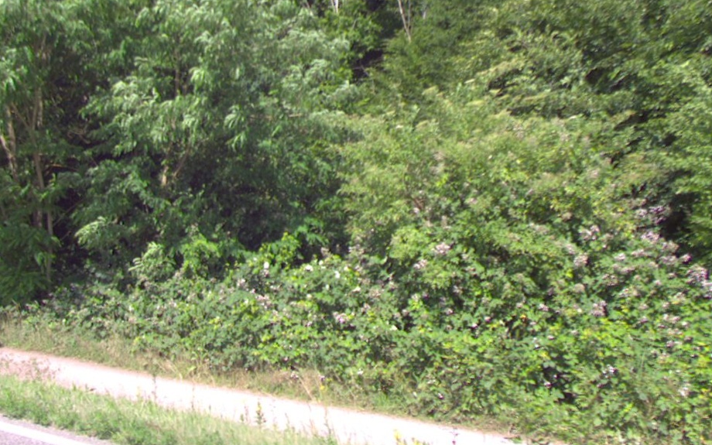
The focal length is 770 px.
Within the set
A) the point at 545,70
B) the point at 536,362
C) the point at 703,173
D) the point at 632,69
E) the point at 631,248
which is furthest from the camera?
the point at 545,70

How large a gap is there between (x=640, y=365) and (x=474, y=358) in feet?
7.10

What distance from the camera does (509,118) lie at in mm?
13084

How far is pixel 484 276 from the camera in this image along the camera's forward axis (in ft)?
41.1

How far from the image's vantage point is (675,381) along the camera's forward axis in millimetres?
10250

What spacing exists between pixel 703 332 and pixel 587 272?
189 centimetres

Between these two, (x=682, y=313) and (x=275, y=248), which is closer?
(x=682, y=313)

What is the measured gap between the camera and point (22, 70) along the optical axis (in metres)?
13.5

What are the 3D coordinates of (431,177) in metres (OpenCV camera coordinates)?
(1.23, -0.75, 13.73)

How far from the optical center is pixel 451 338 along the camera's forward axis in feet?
36.5

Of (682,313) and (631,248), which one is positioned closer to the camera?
(682,313)

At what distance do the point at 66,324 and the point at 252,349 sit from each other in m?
4.65

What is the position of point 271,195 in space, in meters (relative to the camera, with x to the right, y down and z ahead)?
(-2.00, -0.62, 18.00)

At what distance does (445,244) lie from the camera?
12930 millimetres

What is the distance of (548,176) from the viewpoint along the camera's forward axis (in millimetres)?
12785

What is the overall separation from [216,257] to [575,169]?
276 inches

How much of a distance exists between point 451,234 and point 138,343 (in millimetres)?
6246

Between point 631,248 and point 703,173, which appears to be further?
point 631,248

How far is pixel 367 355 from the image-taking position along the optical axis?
39.3 ft

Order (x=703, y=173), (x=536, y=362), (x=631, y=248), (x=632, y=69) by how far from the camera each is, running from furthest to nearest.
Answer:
1. (x=632, y=69)
2. (x=631, y=248)
3. (x=703, y=173)
4. (x=536, y=362)

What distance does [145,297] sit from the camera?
15.8m

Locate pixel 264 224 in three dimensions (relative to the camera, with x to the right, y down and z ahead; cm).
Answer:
(-201, 3, 1671)

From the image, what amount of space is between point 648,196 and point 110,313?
392 inches
